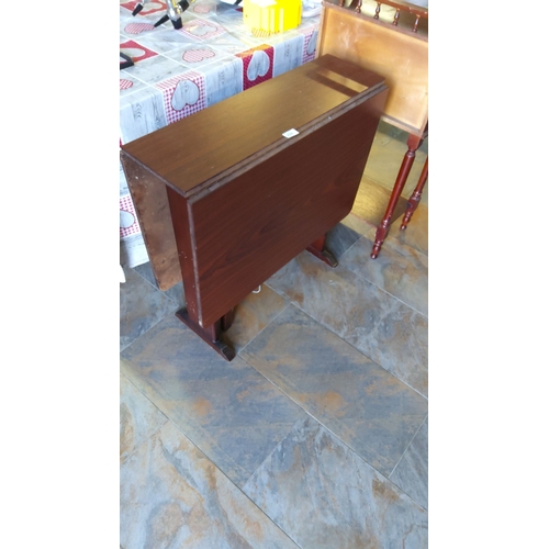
**Question:** how wide the slate floor tile at (211, 396) is? Answer in a sentence.
**Answer:** The estimated width of the slate floor tile at (211, 396) is 0.29 m.

**Question:** Please tell me the depth of the dark-stained wooden table at (253, 185) as seen from the camera. Answer in a sentence.
**Answer:** The distance from the camera to the dark-stained wooden table at (253, 185) is 1.61 m.

**Question:** What distance is there between the table foot at (211, 333) and the dark-stained wooden table at (253, 185)? Answer in a sentence.
**Answer:** The distance of the table foot at (211, 333) from the dark-stained wooden table at (253, 185) is about 0.62 m.

**Question:** What is the length of the dark-stained wooden table at (253, 185) at its widest or tallest, whichever is longer? Answer in a sentence.
**Answer:** End to end, the dark-stained wooden table at (253, 185) spans about 0.82 m.

